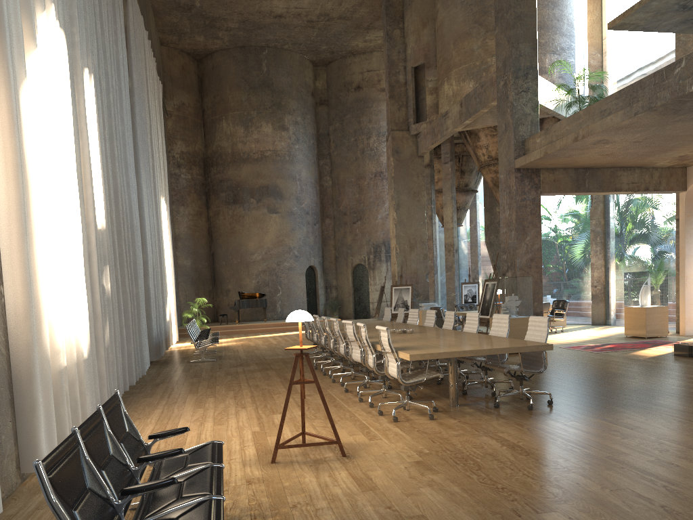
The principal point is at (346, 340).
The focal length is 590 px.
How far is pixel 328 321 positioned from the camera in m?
13.3

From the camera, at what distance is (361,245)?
26.4 m

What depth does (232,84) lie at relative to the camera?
2448 centimetres

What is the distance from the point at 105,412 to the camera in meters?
3.53

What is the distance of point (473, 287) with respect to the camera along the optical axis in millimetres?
22728

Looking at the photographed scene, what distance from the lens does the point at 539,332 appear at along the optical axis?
22.7ft

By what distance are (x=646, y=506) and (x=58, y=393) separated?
15.8 ft

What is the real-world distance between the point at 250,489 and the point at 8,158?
3.20 m

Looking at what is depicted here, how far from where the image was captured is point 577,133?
10.4 metres

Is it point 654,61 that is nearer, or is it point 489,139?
point 489,139

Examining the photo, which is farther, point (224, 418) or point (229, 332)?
point (229, 332)

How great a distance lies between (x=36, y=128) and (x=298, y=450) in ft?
12.1

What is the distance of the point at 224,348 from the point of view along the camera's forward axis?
54.6 ft

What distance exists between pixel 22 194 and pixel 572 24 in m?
15.8

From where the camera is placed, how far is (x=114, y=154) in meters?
9.23

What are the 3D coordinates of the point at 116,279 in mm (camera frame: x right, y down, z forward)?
(-3405, -896, 8815)

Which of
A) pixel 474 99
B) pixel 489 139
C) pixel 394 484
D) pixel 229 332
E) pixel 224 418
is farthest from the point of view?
pixel 229 332

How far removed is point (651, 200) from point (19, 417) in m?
41.7

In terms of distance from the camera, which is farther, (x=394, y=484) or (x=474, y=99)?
(x=474, y=99)

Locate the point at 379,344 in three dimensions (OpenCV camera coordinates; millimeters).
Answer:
(401, 47, 7274)

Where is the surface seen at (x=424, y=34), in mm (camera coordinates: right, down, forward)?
(2423, -9489, 18435)

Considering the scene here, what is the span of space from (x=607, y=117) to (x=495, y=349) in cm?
572

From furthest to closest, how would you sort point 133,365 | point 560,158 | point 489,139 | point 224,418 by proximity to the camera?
point 489,139, point 560,158, point 133,365, point 224,418
